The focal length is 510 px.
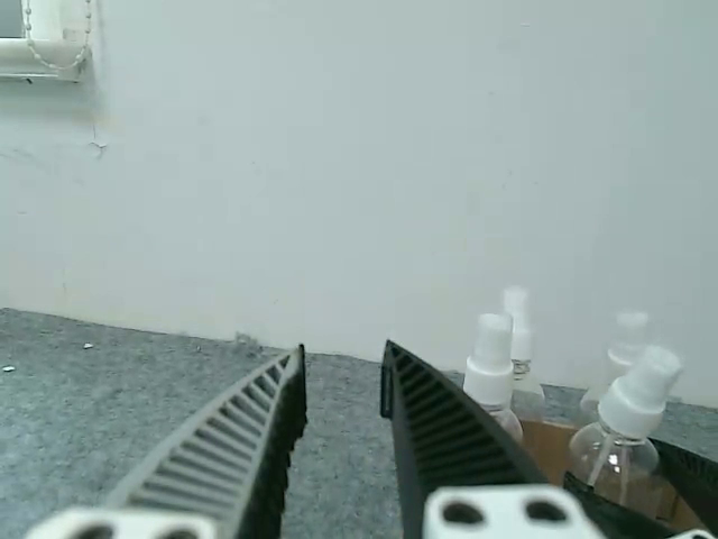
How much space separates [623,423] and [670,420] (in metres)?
0.258

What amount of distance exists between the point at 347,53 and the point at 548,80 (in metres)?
0.169

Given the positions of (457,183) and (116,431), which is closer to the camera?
(116,431)

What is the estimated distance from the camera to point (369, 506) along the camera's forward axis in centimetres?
32.4

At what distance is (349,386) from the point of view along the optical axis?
1.507 feet

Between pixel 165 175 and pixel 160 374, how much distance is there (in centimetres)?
19.0

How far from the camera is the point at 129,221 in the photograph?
1.690 feet

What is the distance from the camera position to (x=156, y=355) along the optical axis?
49.7cm

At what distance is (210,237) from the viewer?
505 millimetres

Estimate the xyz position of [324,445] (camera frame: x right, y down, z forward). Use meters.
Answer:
(-0.024, 0.130, 0.379)

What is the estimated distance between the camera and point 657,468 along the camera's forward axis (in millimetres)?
241

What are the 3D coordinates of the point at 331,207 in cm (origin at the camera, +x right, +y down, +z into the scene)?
(-2.4, -6.0, 47.5)

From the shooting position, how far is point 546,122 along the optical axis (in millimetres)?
423

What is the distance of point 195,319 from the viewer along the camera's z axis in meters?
0.533

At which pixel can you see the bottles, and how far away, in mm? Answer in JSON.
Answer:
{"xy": [490, 359], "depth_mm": 238}

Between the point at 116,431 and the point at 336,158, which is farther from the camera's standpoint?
the point at 336,158

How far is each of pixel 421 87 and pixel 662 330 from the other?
0.304 meters

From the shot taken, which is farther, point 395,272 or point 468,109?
point 395,272
